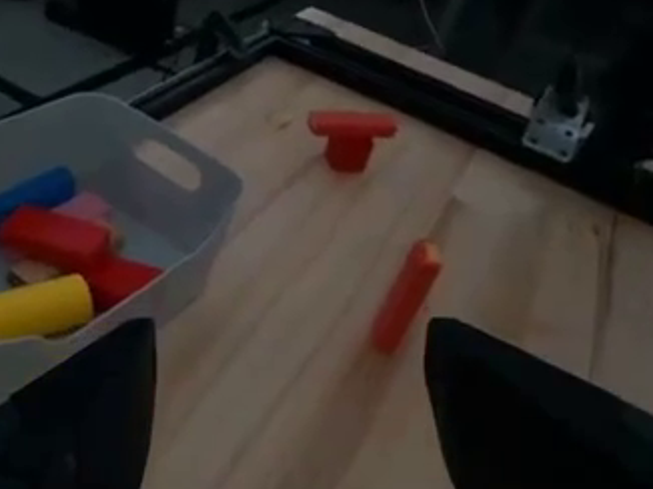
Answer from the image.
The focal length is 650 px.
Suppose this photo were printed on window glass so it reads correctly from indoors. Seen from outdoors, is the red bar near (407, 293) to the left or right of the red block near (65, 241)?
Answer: left
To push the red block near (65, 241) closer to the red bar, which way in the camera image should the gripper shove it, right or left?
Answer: right
